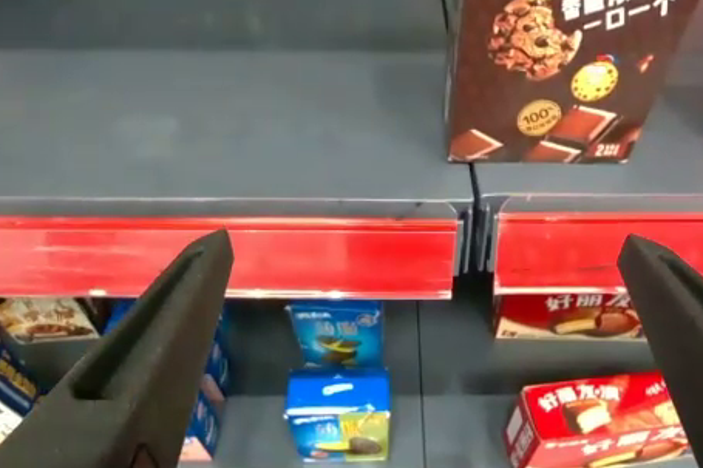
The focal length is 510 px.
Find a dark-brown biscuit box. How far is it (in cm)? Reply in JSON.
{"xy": [566, 48], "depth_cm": 19.5}
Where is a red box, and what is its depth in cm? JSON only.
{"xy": [589, 425], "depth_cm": 46.0}
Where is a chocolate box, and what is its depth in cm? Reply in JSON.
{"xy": [561, 315], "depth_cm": 59.5}
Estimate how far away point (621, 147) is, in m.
0.231
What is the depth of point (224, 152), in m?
0.245
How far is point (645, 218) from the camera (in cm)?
22.0
